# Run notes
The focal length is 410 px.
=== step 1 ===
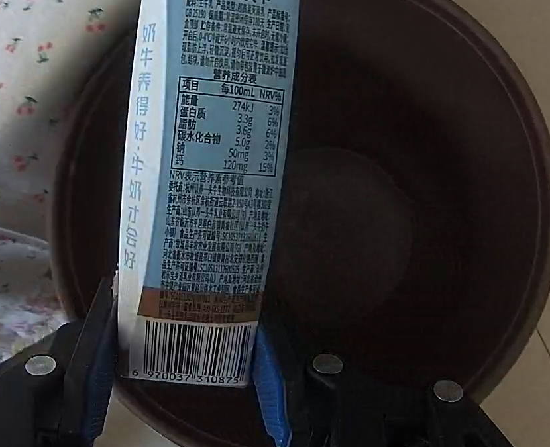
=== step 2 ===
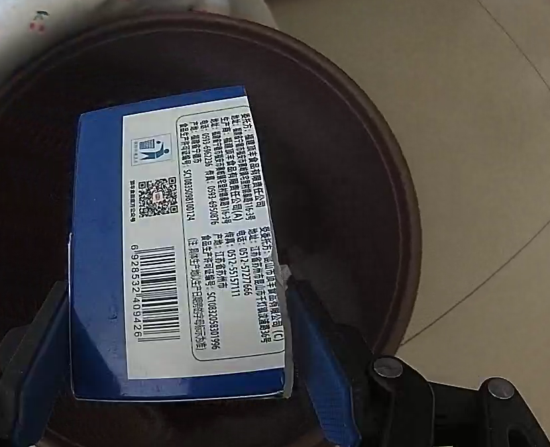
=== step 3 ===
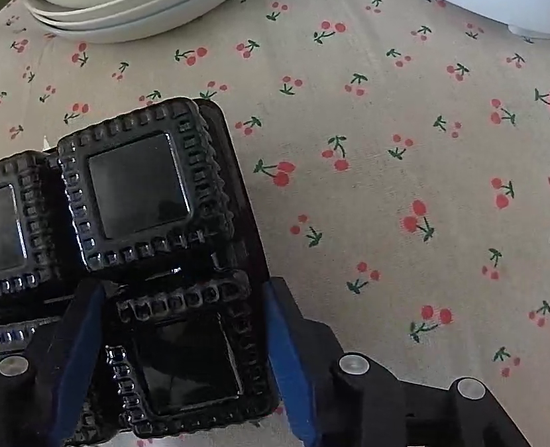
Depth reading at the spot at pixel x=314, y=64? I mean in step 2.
The spot at pixel x=314, y=64 is at a depth of 8.7 inches.

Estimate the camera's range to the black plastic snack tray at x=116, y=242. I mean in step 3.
The depth at the black plastic snack tray at x=116, y=242 is 4.3 inches.

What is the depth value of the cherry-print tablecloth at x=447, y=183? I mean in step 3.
From the lens, the cherry-print tablecloth at x=447, y=183 is about 6.6 inches away.

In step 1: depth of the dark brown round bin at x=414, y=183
The image puts the dark brown round bin at x=414, y=183 at a depth of 14.4 inches.

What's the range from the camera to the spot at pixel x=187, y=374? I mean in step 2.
The range from the camera to the spot at pixel x=187, y=374 is 3.7 inches.

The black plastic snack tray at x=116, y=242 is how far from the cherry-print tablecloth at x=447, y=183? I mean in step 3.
distance from the cherry-print tablecloth at x=447, y=183 to the black plastic snack tray at x=116, y=242 is roughly 5.3 inches

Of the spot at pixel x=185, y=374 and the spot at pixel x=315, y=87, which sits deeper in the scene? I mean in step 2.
Ranking the spot at pixel x=185, y=374 and the spot at pixel x=315, y=87 by depth, the farther comes out as the spot at pixel x=315, y=87.

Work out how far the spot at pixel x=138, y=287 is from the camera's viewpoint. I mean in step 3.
The depth of the spot at pixel x=138, y=287 is 4.6 inches.

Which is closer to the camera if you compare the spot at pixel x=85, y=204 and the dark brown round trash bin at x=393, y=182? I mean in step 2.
The nearer to the camera, of the spot at pixel x=85, y=204 and the dark brown round trash bin at x=393, y=182, is the spot at pixel x=85, y=204.

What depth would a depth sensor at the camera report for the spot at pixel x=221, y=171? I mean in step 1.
Measured from the camera, the spot at pixel x=221, y=171 is 3.4 inches away.

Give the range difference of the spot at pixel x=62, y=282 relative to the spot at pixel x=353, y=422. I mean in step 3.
Taking the spot at pixel x=353, y=422 as the reference, the spot at pixel x=62, y=282 is farther away by 1.5 inches.

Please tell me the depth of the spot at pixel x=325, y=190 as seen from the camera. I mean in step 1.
The image puts the spot at pixel x=325, y=190 at a depth of 17.2 inches.

